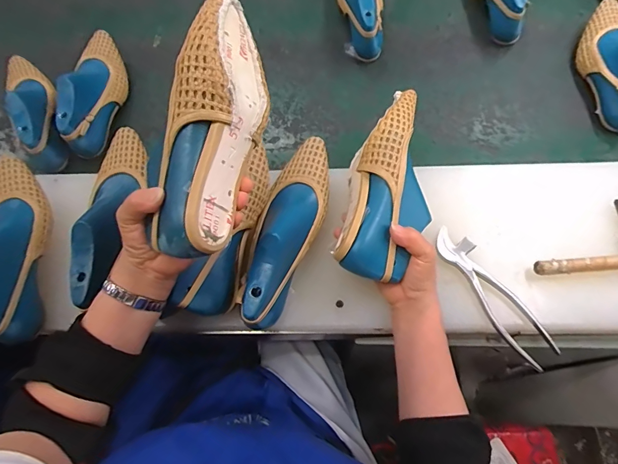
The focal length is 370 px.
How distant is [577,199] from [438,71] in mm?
342

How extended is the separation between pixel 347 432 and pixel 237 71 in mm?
458

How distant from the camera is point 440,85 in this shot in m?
0.68

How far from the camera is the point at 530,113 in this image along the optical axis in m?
0.64

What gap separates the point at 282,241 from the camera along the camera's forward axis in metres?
0.41

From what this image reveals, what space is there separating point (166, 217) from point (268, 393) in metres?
0.29

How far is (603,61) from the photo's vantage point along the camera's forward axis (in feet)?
2.05

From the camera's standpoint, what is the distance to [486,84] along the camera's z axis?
0.67 metres

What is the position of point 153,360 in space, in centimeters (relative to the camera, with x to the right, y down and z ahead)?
(-21.3, 17.6, 51.3)

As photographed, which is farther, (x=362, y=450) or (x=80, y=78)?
(x=80, y=78)

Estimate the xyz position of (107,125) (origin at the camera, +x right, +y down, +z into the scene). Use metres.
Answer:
(-0.355, -0.186, 0.658)

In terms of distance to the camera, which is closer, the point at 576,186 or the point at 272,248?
the point at 272,248

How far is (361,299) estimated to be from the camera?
480mm

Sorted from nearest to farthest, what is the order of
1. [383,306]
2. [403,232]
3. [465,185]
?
[403,232]
[383,306]
[465,185]

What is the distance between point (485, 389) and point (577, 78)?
0.85m

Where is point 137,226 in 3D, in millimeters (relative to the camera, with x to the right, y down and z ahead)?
(-157, -5, 344)

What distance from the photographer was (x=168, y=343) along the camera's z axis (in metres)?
0.52

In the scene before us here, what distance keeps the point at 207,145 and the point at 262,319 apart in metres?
0.20

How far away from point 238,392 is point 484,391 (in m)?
0.89

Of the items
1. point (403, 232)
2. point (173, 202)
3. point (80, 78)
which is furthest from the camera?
point (80, 78)

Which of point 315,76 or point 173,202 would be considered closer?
point 173,202

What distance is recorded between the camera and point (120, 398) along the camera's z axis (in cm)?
48.8

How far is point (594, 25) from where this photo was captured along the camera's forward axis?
66.6 centimetres
